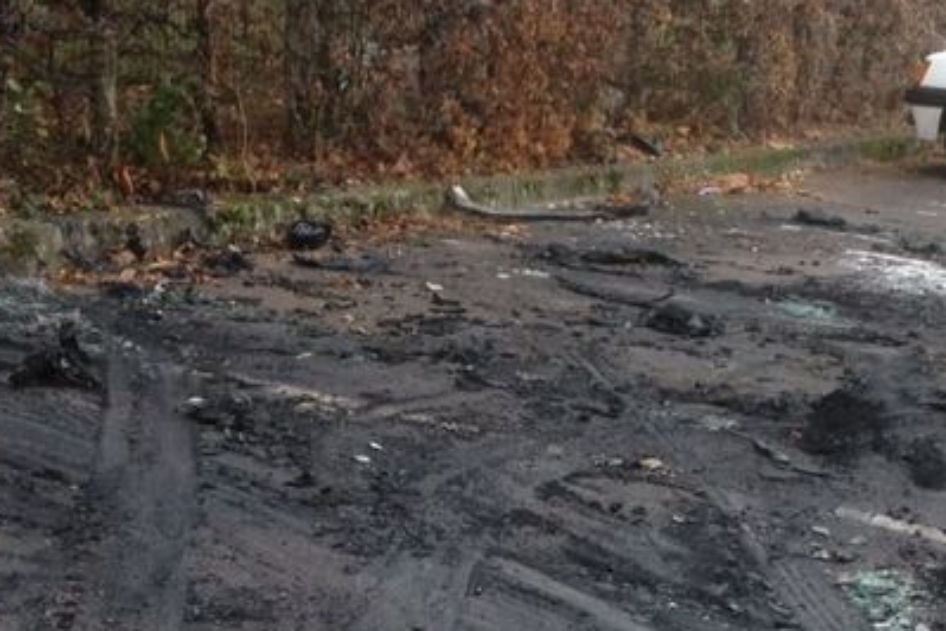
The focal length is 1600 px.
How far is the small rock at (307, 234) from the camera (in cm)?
935.9
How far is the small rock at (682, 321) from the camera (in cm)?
803.9
